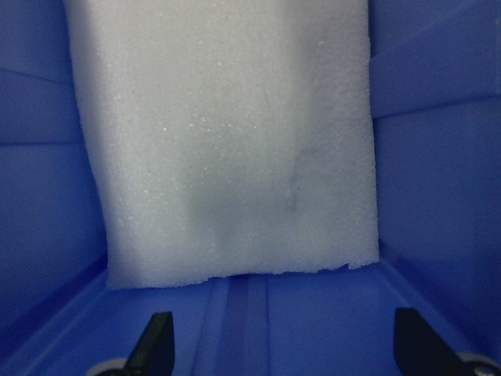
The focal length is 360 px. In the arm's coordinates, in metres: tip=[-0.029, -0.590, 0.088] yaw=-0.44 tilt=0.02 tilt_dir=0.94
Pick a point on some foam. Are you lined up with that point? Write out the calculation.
Foam: pixel (227, 124)
Spot straight below the gripper: (274, 279)
Offset right in the picture ≈ -0.026 m
Offset up in the picture ≈ 0.090 m
Picture right, in the arm's axes = (cos(yaw), sin(yaw)) = (cos(-0.44), sin(-0.44)) = (0.905, -0.426)
Picture up, in the arm's axes = (-sin(yaw), cos(yaw)) = (0.426, 0.905)
Move = offset right * picture right + offset up * picture up = -0.026 * (0.905, -0.426) + 0.090 * (0.426, 0.905) = (0.015, 0.093) m
Goal = tip + move = (-0.029, -0.590) + (0.015, 0.093) = (-0.014, -0.497) m
Length of the move = sqrt(0.015^2 + 0.093^2) = 0.094 m
Lined up (within 0.02 m)? 0.094 >= 0.02, so no
